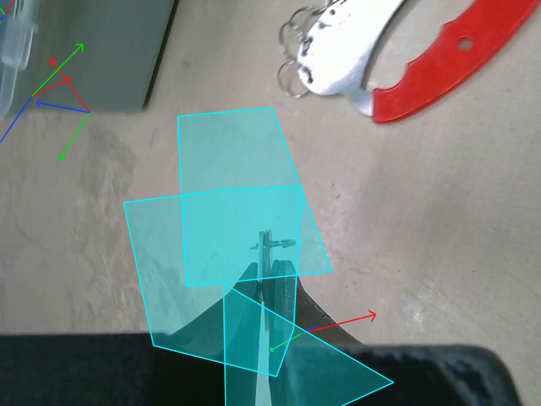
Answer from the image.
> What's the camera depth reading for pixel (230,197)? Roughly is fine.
0.28m
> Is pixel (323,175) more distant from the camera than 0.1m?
yes
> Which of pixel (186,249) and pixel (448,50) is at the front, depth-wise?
pixel (448,50)
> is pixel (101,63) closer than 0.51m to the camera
yes
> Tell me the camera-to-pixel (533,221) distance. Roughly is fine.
0.17m
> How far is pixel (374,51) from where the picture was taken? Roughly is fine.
0.21m
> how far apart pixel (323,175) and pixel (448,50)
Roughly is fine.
0.10m
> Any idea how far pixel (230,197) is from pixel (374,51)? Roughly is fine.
0.14m
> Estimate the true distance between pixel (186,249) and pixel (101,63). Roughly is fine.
0.15m
